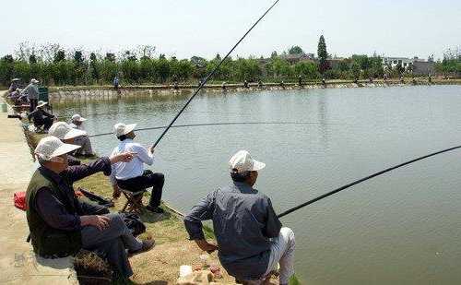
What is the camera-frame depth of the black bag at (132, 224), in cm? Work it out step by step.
Edge pixels: (125, 212), (140, 234)
Physical size parallel to the image plane ≈ 31.5 cm
Size in the image = √((140 - 125)² + (234 - 212)²) = 27 px
Focal length ≈ 440 px
Distance from the camera = focal length × physical size / size in the image = 440 × 31.5 / 27 = 513.3 cm
